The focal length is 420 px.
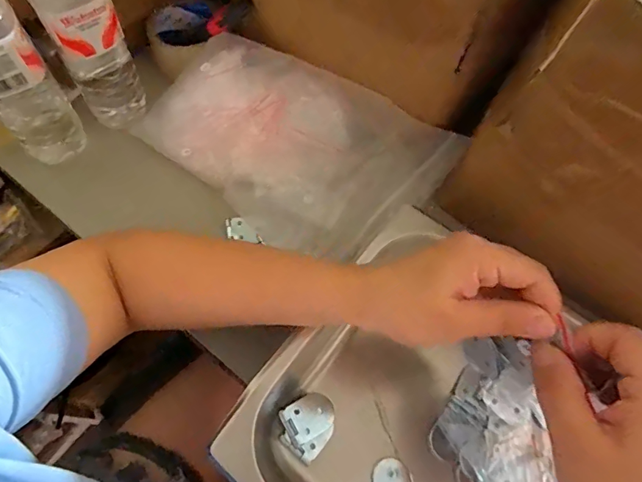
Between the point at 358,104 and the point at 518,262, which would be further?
the point at 358,104

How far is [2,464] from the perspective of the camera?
0.634ft

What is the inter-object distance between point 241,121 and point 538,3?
0.285 m

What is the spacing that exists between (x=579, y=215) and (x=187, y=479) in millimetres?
485

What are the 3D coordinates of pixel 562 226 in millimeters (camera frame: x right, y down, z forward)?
(215, -13, 399)

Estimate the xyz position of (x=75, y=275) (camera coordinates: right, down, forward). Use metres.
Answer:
(-0.187, 0.026, 0.299)

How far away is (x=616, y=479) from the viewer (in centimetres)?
21.5

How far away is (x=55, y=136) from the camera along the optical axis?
1.320 ft

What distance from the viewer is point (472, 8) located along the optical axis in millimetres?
329

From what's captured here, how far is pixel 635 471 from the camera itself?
212 millimetres

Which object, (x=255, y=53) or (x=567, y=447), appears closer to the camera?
(x=567, y=447)

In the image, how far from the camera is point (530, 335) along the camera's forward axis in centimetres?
25.3

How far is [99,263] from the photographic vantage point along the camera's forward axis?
306 mm

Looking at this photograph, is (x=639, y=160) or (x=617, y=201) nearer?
(x=639, y=160)

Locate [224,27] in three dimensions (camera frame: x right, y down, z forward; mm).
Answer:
(-105, -229, 437)

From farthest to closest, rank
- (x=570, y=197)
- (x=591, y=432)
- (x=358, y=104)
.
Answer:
(x=358, y=104)
(x=570, y=197)
(x=591, y=432)

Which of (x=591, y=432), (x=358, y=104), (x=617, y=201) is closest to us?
(x=591, y=432)

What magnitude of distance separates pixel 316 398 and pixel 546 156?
0.268 metres

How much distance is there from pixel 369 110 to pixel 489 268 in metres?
0.232

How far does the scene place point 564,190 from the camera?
0.361 meters

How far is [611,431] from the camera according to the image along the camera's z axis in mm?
221

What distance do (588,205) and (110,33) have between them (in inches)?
17.06
